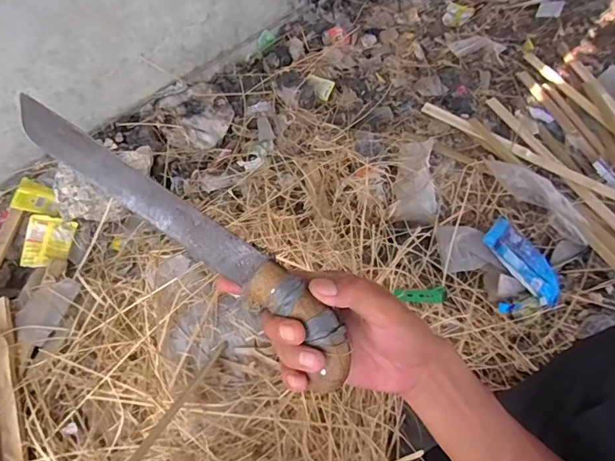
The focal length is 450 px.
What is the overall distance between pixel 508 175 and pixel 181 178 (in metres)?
0.775

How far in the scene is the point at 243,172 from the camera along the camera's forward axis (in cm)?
114.0

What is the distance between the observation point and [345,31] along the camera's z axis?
4.769 feet

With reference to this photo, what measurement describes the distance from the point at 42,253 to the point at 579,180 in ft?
4.132

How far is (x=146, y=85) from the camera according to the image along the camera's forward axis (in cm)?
118.0

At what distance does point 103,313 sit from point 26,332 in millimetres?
157

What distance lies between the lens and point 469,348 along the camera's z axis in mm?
893

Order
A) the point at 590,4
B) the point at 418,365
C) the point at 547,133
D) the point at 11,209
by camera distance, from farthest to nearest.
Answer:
the point at 590,4
the point at 547,133
the point at 11,209
the point at 418,365

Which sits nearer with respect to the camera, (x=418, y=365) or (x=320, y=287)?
(x=320, y=287)

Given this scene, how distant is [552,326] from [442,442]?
0.677 metres

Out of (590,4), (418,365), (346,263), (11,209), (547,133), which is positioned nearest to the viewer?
(418,365)

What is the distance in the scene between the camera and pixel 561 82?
4.203 feet

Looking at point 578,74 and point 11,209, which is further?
point 578,74

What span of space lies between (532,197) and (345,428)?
65.2 cm

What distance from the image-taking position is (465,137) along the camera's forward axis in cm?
120.0

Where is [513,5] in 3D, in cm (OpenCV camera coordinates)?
(68.7, -75.1, 152.0)

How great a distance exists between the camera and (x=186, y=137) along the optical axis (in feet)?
3.727

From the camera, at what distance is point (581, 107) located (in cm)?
122.7

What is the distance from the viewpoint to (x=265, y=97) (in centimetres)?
130.3

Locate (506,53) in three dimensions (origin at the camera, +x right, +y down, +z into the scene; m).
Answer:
(0.601, -0.539, 1.382)

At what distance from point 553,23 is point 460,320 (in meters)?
1.071

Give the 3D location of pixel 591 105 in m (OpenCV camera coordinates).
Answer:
(0.756, -0.334, 1.223)

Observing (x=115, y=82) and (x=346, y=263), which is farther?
(x=115, y=82)
